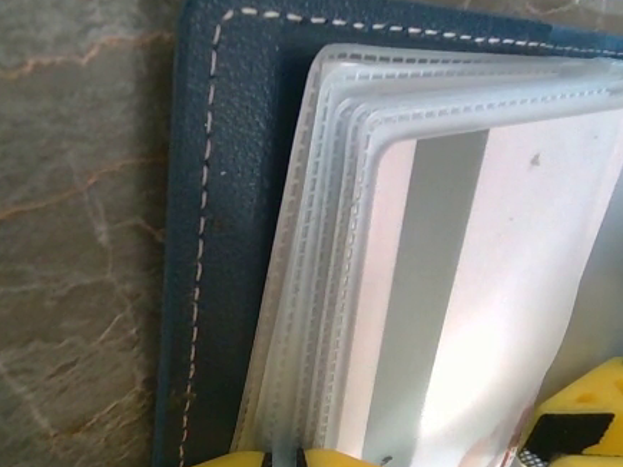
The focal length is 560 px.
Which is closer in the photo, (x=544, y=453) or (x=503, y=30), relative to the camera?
(x=503, y=30)

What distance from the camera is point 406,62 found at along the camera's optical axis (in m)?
0.077

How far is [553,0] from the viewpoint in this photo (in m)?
0.099

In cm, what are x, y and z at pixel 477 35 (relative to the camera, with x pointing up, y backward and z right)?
(2.9, -8.6, 2.4)

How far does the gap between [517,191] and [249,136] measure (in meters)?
0.046

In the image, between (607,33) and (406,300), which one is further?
(607,33)

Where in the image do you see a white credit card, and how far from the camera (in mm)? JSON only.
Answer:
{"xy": [497, 294], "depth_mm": 99}

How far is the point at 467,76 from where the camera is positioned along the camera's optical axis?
8.3cm

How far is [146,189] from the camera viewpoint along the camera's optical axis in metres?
0.065

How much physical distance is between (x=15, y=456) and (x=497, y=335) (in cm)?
8.2

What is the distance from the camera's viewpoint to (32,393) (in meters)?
0.064

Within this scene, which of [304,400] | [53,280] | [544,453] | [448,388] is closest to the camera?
[53,280]

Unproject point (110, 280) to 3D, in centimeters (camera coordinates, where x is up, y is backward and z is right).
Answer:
(-0.6, -6.6, -2.4)

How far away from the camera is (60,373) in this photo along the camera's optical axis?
0.066 m

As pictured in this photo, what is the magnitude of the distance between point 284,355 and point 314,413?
0.037 ft

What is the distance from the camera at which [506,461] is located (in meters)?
0.135

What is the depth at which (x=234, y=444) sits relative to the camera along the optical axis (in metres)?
0.084
